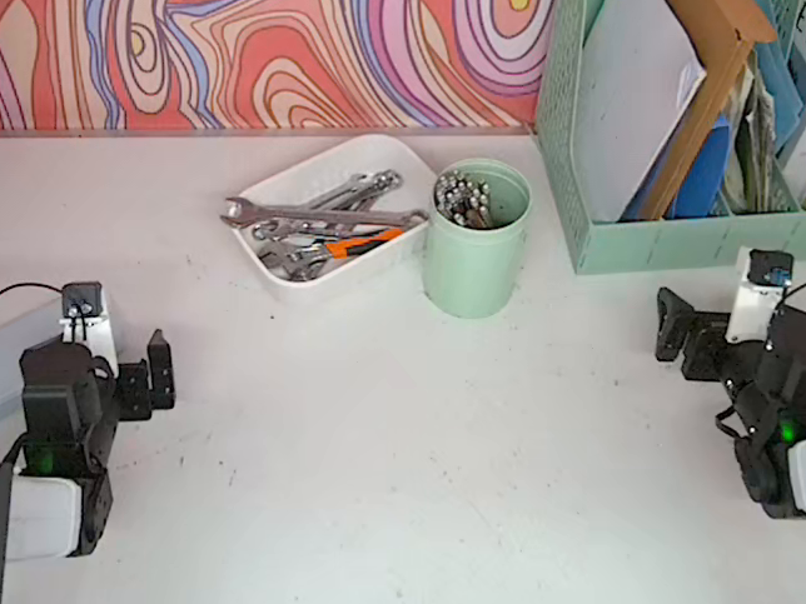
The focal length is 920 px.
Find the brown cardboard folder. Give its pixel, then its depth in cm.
(726, 29), 84.6 cm
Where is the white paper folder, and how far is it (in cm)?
(642, 70), 97.1 cm
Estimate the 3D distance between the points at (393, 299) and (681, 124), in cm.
36.7
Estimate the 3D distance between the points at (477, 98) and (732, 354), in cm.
50.9
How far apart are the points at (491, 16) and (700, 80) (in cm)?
31.5
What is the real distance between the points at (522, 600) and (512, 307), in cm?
32.9
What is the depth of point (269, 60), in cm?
118.1
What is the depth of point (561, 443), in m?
0.949
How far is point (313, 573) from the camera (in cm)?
85.6
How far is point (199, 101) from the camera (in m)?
1.226
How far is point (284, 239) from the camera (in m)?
1.100
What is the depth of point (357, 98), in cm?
122.7
